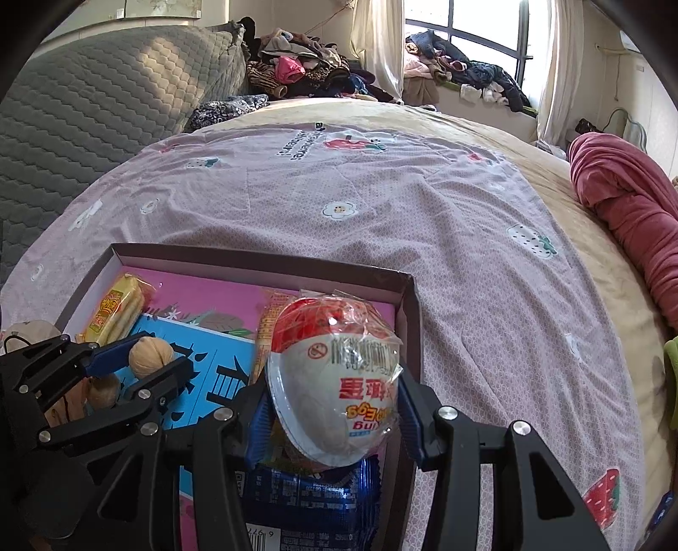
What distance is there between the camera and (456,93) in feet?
5.28

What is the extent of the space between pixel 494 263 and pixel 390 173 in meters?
0.19

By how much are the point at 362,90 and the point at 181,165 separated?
1.48 metres

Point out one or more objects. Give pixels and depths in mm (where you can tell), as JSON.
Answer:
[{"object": "lilac flowered bedsheet", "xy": [339, 190], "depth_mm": 283}, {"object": "blue packet", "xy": [313, 496], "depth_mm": 77}, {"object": "grey quilted headboard", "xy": [85, 106]}, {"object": "pink blanket", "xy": [623, 203]}]

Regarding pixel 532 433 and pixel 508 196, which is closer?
pixel 532 433

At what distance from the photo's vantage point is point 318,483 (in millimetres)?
81

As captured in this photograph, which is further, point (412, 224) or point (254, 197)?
point (254, 197)

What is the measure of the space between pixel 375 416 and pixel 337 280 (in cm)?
11.6

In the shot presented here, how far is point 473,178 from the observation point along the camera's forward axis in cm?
34.6

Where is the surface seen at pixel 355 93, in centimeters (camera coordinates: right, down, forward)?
(11.5, -125.5, 124.3)

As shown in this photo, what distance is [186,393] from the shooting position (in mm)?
141

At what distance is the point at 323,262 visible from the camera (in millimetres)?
179

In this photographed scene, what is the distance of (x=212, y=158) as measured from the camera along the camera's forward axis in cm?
38.4

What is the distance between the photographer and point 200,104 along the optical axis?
0.76 metres

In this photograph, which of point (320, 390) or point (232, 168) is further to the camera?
point (232, 168)

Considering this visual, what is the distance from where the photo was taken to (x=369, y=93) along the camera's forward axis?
1.36m

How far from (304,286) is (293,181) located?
0.18 meters

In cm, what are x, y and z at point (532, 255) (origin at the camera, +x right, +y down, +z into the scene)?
(22.0, -4.6, 23.0)
